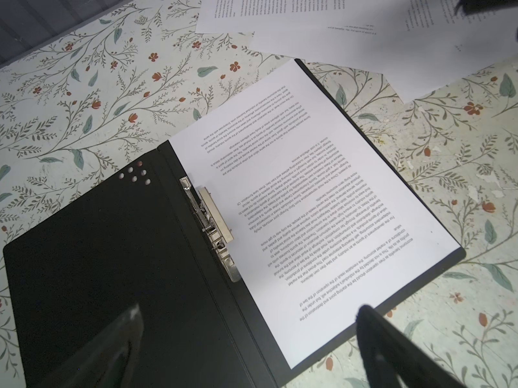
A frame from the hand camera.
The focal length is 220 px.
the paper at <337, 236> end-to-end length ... 295 mm
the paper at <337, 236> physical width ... 209 mm
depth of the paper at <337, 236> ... 248 mm
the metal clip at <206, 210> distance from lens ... 274 mm
